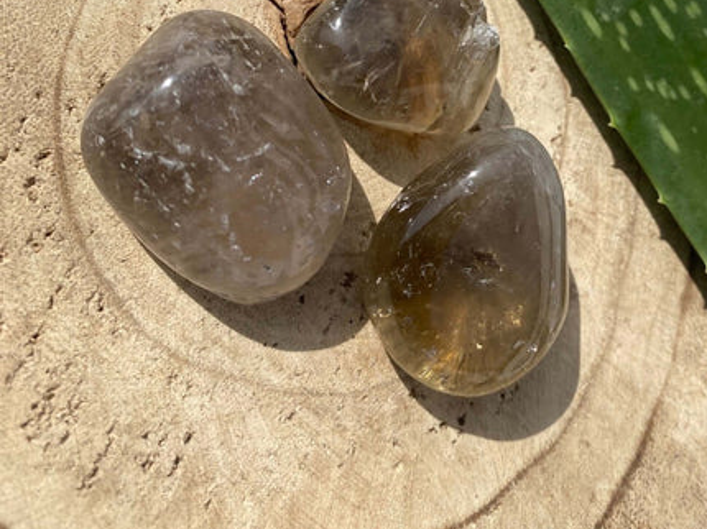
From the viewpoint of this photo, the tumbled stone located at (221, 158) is 5.6 inches away.
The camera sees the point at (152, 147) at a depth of 5.5 inches.
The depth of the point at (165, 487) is 5.5 inches.
